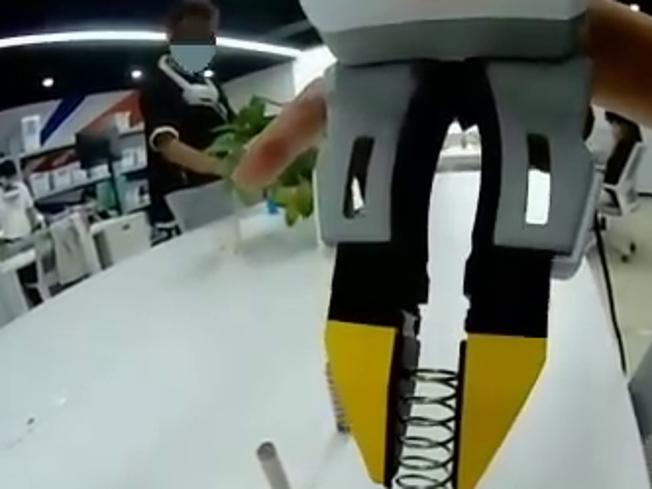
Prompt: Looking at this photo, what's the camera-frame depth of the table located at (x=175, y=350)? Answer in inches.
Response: ~19.3 inches

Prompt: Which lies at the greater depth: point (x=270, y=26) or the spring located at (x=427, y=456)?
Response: point (x=270, y=26)

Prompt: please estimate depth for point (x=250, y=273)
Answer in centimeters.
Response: ~75.0 centimeters

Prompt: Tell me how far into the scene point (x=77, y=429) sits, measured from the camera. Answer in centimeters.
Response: ~34.5 centimeters

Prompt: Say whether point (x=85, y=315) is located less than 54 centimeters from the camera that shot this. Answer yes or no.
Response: no

